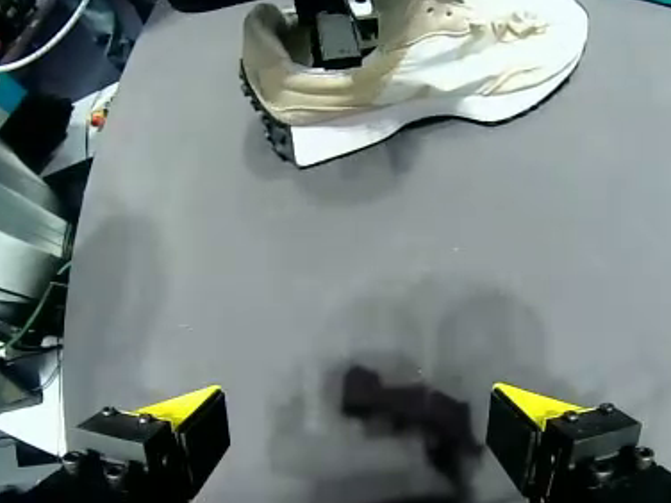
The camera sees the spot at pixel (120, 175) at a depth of 13.2 in.
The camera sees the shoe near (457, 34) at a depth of 7.7 in.
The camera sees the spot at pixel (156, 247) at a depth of 11.7 in.
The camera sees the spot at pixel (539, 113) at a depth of 10.2 in.
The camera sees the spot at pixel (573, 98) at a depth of 10.2 in.
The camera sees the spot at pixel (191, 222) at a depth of 11.6 in.
